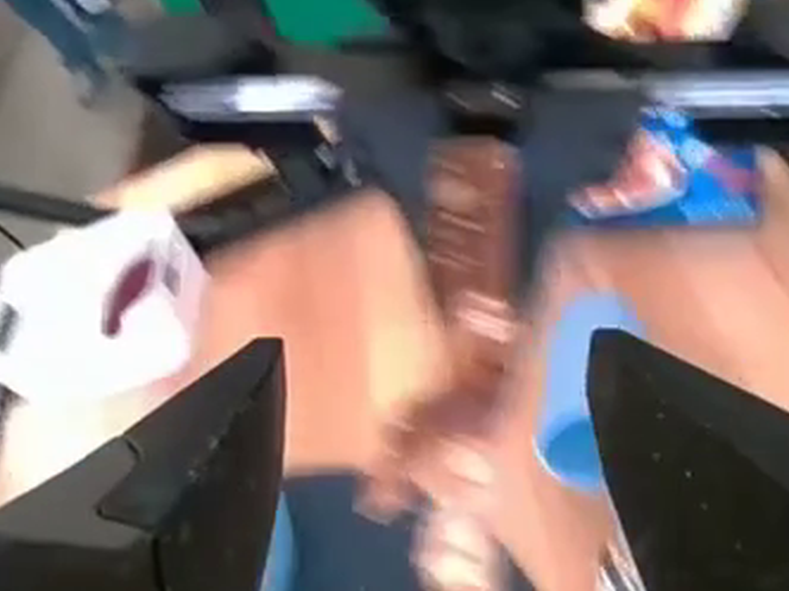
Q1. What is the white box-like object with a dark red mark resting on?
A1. The white box-like object is on a light brown tabletop.

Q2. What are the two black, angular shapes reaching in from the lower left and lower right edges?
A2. gripper jaws

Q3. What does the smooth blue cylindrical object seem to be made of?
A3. plastic

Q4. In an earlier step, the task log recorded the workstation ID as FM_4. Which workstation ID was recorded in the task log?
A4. FM_4

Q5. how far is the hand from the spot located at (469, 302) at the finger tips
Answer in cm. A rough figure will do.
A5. The spot located at (469, 302) is 6 centimeters away.

